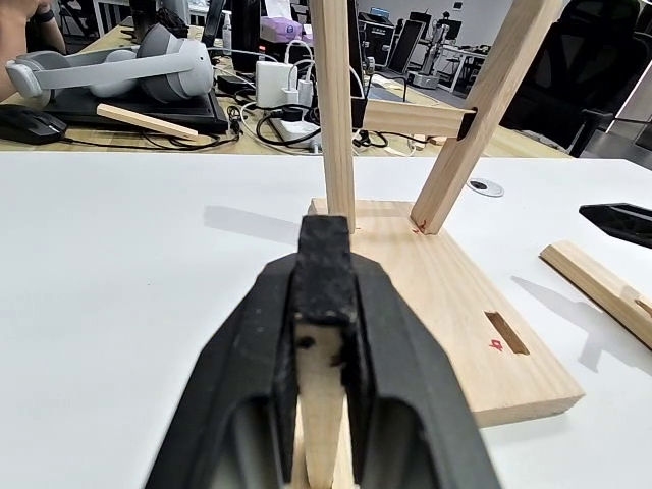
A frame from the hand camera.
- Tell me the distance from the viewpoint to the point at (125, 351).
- 7.8in
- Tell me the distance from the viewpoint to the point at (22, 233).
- 10.5in
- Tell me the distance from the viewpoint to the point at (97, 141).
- 17.4in
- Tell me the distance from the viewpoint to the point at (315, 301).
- 2.6in
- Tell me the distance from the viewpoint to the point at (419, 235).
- 12.7in
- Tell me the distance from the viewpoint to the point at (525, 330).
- 9.2in
